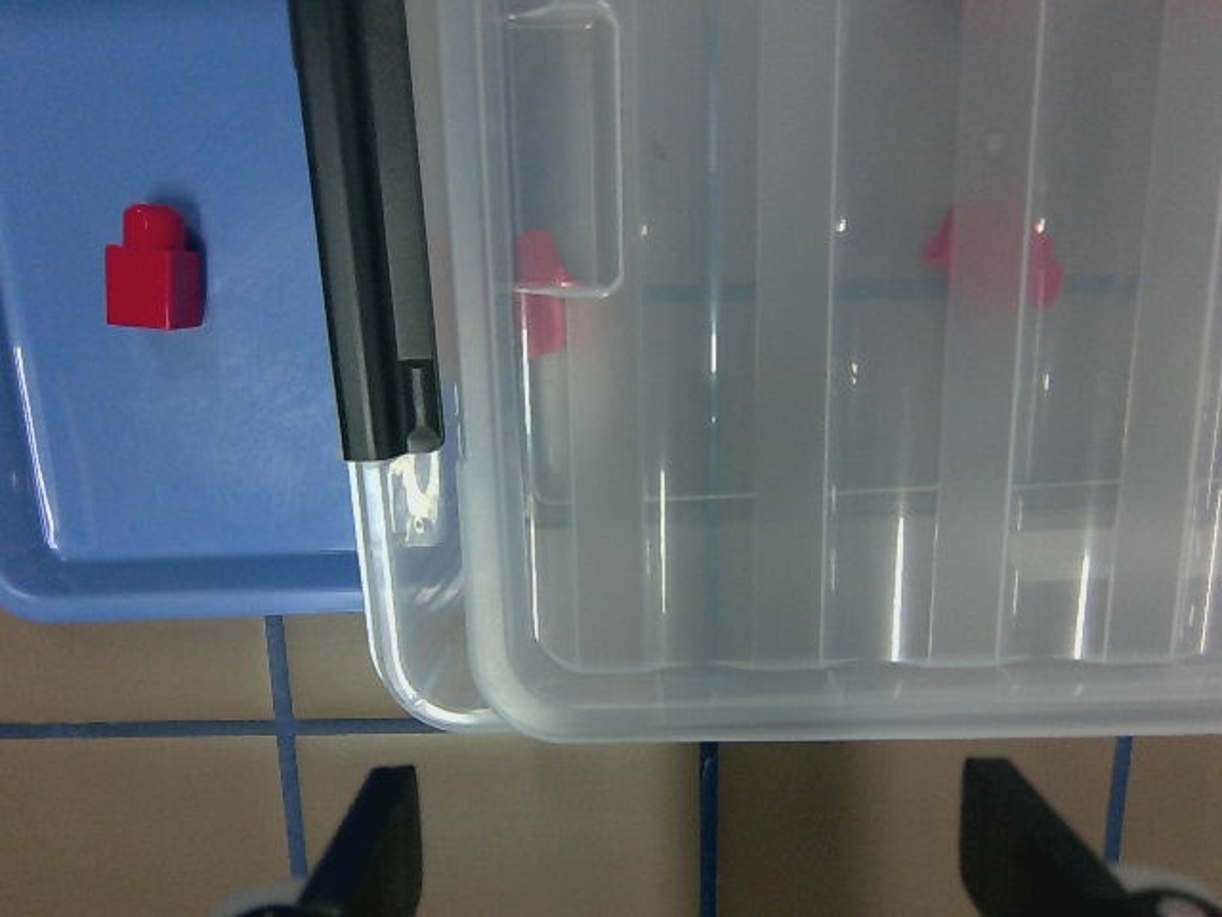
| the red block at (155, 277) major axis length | 5.9 centimetres |
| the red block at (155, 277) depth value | 42.0 centimetres |
